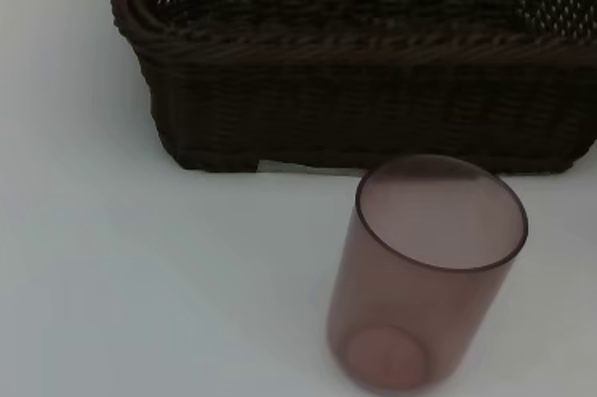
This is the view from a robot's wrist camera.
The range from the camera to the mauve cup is 42 centimetres.
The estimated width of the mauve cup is 6 centimetres.
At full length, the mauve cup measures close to 11 centimetres.
